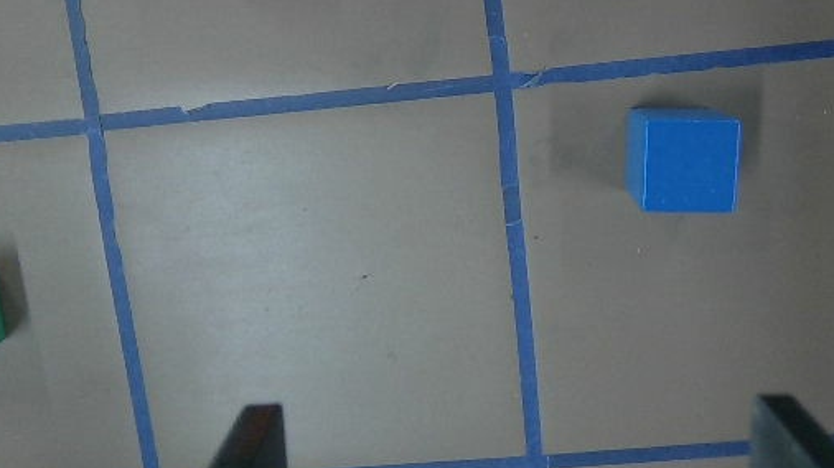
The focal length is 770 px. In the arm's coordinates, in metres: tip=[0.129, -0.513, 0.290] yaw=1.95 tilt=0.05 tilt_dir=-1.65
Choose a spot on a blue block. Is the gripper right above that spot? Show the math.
Blue block: at (681, 152)
Spot straight below the gripper: (503, 194)
Offset right in the image ~ 0.092 m
Offset up in the image ~ 0.028 m
Image right, in the arm's axes = (cos(yaw), sin(yaw)) = (cos(1.95), sin(1.95)) = (-0.370, 0.929)
Image up, in the arm's axes = (-sin(yaw), cos(yaw)) = (-0.929, -0.370)
Move = offset right * image right + offset up * image up = 0.092 * (-0.370, 0.929) + 0.028 * (-0.929, -0.370) = (-0.060, 0.075) m
New position = tip + move = (0.129, -0.513) + (-0.060, 0.075) = (0.069, -0.438) m
Distance to move = sqrt((-0.060)**2 + 0.075**2) = 0.096 m
Lined up (within 0.02 m)? 0.096 >= 0.02, so no
